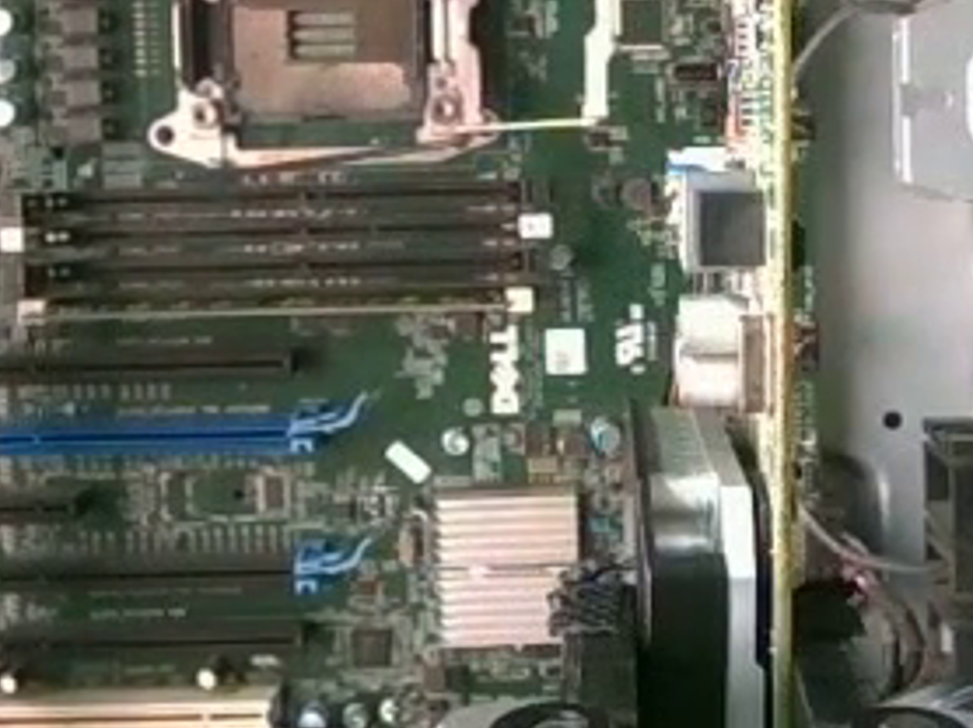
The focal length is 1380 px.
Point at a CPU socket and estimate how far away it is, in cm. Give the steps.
Pixel: (323, 36)
Opposite edges: (176, 38), (470, 28)
Size in the image = sqrt((470 - 176)^2 + (38 - 28)^2) = 294 px
Physical size: about 8.6 cm
Distance from the camera = focal length * physical size / size in the image = 1380 * 8.6 / 294 = 40.4 cm
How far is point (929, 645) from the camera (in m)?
0.36
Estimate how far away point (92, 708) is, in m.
0.40
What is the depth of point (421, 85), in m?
0.40
